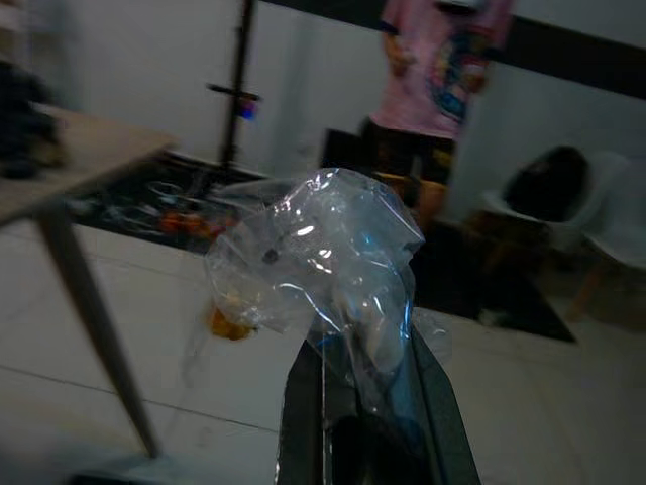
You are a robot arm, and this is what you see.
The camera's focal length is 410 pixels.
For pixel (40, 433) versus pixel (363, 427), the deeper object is pixel (40, 433).
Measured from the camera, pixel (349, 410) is 3 inches away.
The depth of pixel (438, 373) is 3 inches.
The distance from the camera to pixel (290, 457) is 3 inches.
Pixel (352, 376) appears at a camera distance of 3 inches.
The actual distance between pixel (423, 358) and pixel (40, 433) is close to 43 inches.
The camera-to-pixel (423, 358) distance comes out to 3 inches.
